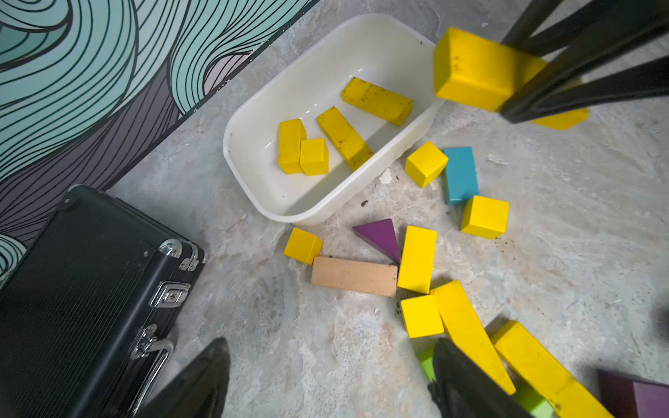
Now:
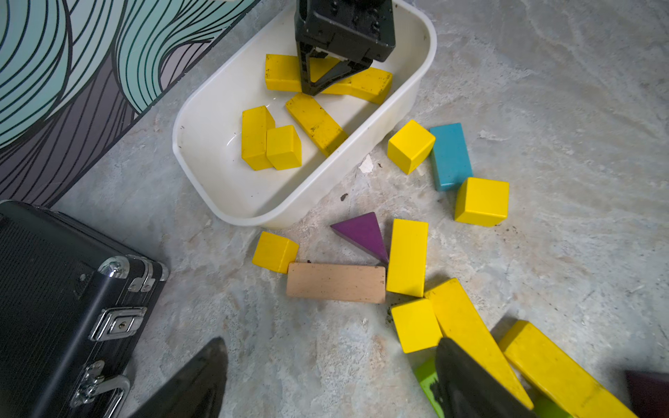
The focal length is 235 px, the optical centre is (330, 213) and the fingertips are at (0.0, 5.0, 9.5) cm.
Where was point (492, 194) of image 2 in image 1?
[494, 211]
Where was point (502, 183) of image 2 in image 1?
[503, 202]
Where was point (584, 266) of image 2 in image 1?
[571, 279]
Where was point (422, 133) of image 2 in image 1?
[436, 153]
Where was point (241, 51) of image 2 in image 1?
[285, 72]
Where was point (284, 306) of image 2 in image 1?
[308, 293]
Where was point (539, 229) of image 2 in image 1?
[534, 245]
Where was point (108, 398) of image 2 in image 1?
[155, 356]
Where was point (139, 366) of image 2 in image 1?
[180, 334]
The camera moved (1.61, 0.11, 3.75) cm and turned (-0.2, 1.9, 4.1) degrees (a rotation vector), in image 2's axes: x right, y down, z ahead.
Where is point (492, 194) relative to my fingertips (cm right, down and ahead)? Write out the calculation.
In image 1: (494, 211)
Lens distortion: small
Without the rotation = (494, 211) rotated by (0.2, -1.9, -4.1) degrees = (482, 199)
Disparity in x = 482 - 492 = -10 px
Pixels from centre = 482 - 330 = 152 px
Depth = (focal length · move right - pixels from centre · move ahead) / disparity = (235 · 1.61 - 152 · 3.75) / (-10) = (378.35 - 570) / (-10) = -191.65 / (-10) = 19.2 cm
Right of the camera ≈ 13.3 cm
Down from the camera ≈ -1.4 cm
Offset = (right, down, depth) - fingertips = (13.3, -1.4, 19.2) - (0.0, 5.0, 9.5) = (13.3, -6.4, 9.7) cm
Would the fingertips close on that exact spot? no
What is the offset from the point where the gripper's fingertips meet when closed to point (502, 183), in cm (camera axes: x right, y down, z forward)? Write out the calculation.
In image 1: (503, 202)
Lens distortion: small
Without the rotation = (503, 202) rotated by (0.2, -1.9, -4.1) degrees = (490, 190)
Disparity in x = 490 - 502 = -12 px
Pixels from centre = 490 - 330 = 160 px
Depth = (focal length · move right - pixels from centre · move ahead) / disparity = (235 · 1.61 - 160 · 3.75) / (-12) = (378.35 - 600) / (-12) = -221.65 / (-12) = 18.5 cm
Right of the camera ≈ 13.6 cm
Down from the camera ≈ -2.2 cm
Offset = (right, down, depth) - fingertips = (13.6, -2.2, 18.5) - (0.0, 5.0, 9.5) = (13.6, -7.2, 9.0) cm
Would the fingertips close on that exact spot? no
